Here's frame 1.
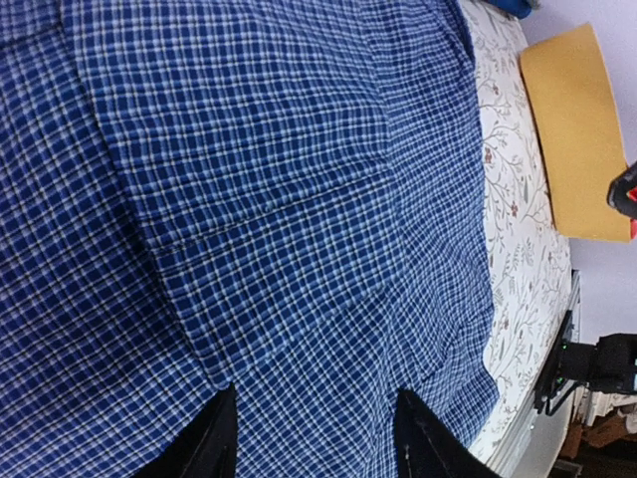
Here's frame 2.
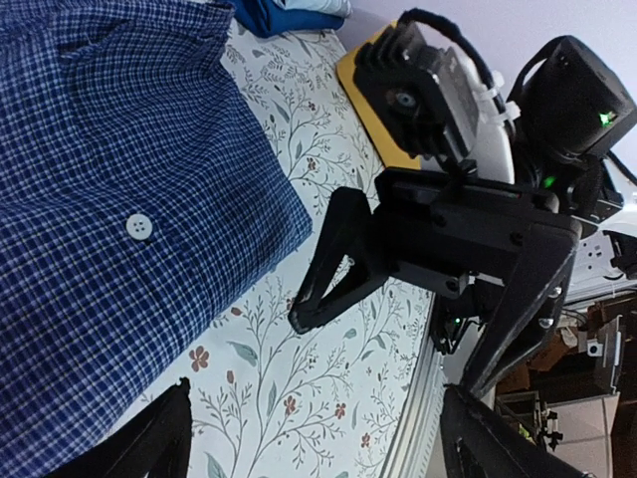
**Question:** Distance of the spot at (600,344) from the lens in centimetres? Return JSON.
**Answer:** {"result_cm": 70.0}

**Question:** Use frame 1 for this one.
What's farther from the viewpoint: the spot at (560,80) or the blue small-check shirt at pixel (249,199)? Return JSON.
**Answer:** {"result": "spot at (560,80)"}

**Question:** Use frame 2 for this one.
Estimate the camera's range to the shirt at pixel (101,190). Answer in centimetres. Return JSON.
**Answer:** {"result_cm": 14.2}

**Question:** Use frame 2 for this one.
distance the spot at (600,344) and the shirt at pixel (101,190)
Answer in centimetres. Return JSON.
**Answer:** {"result_cm": 112.9}

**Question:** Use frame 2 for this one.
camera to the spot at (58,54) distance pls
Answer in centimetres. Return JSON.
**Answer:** {"result_cm": 12.3}

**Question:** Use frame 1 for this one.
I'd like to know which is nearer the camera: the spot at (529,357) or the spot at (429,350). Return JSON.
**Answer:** {"result": "spot at (429,350)"}

